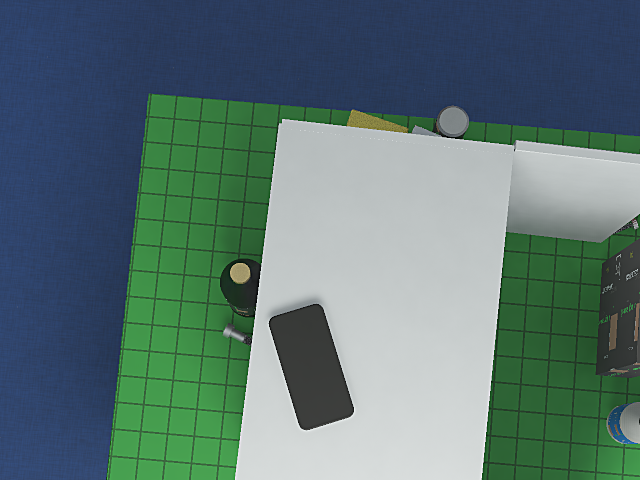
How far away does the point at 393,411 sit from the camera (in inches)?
69.03

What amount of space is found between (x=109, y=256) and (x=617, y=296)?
126.2 cm

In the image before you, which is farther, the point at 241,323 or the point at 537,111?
the point at 537,111

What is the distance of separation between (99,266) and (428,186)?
4.719ft

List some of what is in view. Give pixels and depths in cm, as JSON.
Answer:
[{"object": "phone", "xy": [311, 367], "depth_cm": 175.3}, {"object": "can", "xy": [451, 123], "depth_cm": 230.3}]

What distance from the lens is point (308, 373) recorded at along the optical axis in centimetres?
175.2

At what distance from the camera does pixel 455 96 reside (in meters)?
3.149

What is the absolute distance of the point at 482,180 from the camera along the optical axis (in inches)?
70.81

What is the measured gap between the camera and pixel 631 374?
2.294m

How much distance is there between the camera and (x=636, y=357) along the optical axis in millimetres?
2075

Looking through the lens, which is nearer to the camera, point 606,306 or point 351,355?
point 351,355

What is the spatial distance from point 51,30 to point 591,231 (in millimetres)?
1434

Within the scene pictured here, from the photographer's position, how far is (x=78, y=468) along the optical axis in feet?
9.908

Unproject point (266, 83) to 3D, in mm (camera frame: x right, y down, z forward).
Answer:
(-120, -352, 3151)

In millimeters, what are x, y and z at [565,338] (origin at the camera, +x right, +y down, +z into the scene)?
(417, 167, 2384)

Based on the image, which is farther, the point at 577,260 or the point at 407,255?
the point at 577,260

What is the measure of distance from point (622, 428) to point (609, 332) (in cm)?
15.7

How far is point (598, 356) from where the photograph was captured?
2363 millimetres
